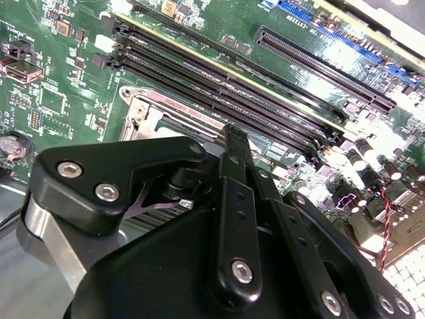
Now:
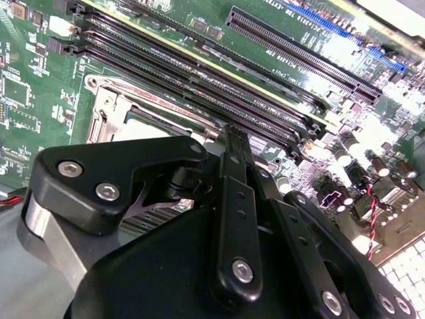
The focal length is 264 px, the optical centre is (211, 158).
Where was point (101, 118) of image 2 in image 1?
[132, 126]
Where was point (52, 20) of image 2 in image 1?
[98, 38]
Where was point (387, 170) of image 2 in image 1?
[399, 174]
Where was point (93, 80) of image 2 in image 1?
[127, 91]
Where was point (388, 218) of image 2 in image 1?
[399, 218]
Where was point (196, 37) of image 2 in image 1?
[227, 53]
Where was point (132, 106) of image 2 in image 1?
[163, 115]
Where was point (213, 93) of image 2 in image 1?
[240, 103]
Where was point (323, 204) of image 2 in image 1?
[339, 205]
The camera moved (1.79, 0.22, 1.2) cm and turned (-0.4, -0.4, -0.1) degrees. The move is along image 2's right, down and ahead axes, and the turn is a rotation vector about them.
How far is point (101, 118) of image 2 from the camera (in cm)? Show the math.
In image 1: (132, 126)
Lens distortion: small
With the camera's turn undone = (132, 126) rotated by (0.4, 0.4, 0.1) degrees = (134, 124)
Disparity in x = 134 - 101 = 33 px
Pixels from centre = 134 - 211 = -77 px
Depth = (focal length × move right - pixels from centre × move ahead) / disparity = (264 × 1.79 - (-77) × 1.2) / 33 = (472.56 - (-92.4)) / 33 = 564.96 / 33 = 17.1 cm
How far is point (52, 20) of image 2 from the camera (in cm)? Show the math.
In image 1: (98, 38)
Lens distortion: small
With the camera's turn undone = (98, 38) rotated by (0.4, 0.4, 0.1) degrees = (100, 36)
Disparity in x = 100 - 52 = 48 px
Pixels from centre = 100 - 211 = -111 px
Depth = (focal length × move right - pixels from centre × move ahead) / disparity = (264 × 1.79 - (-111) × 1.2) / 48 = (472.56 - (-133.2)) / 48 = 605.76 / 48 = 12.6 cm
